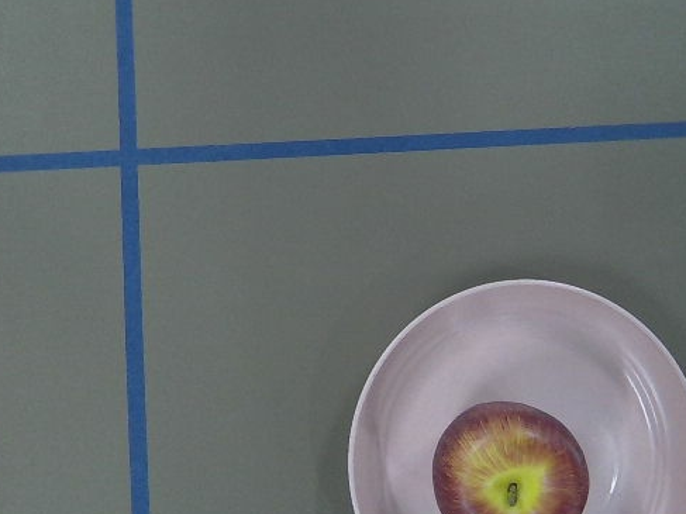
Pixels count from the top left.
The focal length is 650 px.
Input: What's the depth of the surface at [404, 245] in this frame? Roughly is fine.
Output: 399 millimetres
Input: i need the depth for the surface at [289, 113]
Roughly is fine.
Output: 412 millimetres
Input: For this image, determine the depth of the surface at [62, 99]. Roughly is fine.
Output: 416 millimetres
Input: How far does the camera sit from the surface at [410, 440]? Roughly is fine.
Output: 378 millimetres
